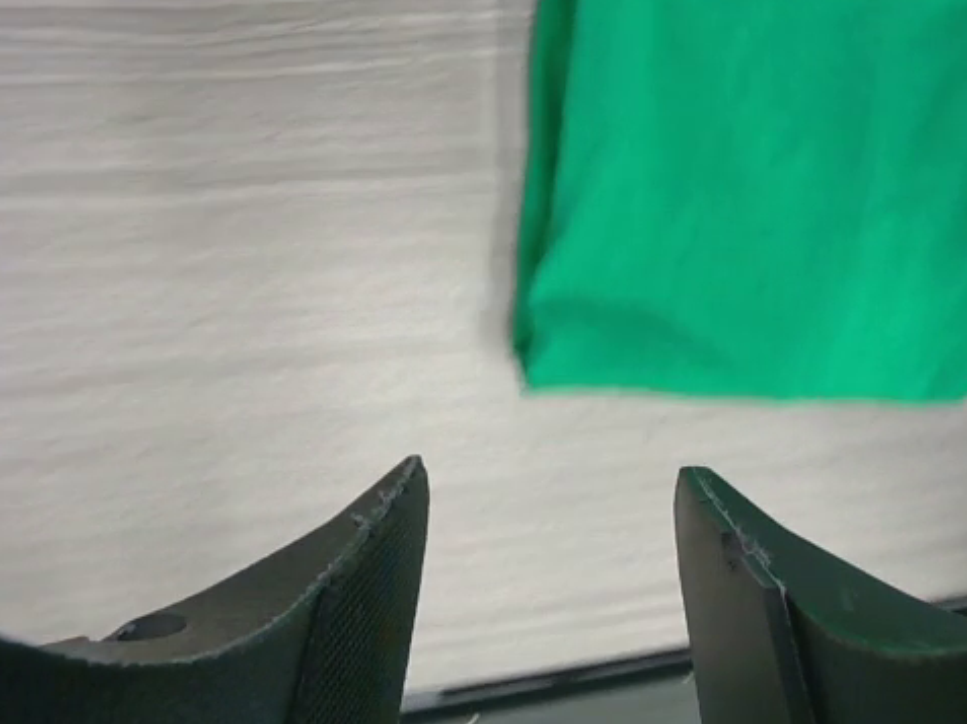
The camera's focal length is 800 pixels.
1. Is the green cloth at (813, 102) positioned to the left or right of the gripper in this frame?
right
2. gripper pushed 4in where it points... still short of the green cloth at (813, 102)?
Yep.
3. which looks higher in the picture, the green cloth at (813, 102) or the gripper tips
The green cloth at (813, 102).
